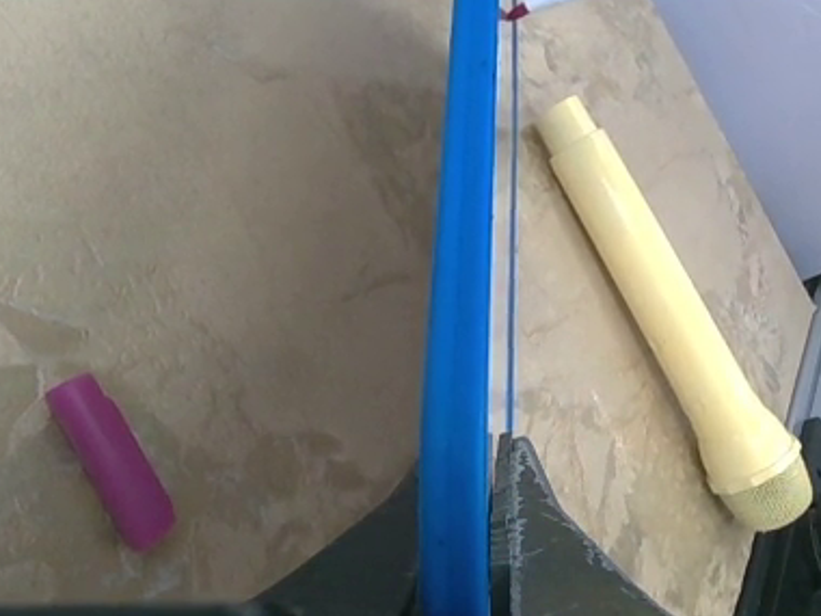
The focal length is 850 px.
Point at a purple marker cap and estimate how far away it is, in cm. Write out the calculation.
Position in the image: (126, 485)
Endpoints: (69, 381), (158, 541)
Size in the image = √((158 − 69)² + (541 − 381)²) = 183 px
Real size ≈ 4.2 cm
Depth = focal length × real size / size in the image = 850 × 4.2 / 183 = 19.5 cm
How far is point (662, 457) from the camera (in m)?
0.402
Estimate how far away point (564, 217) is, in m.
0.407
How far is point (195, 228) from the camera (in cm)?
23.8
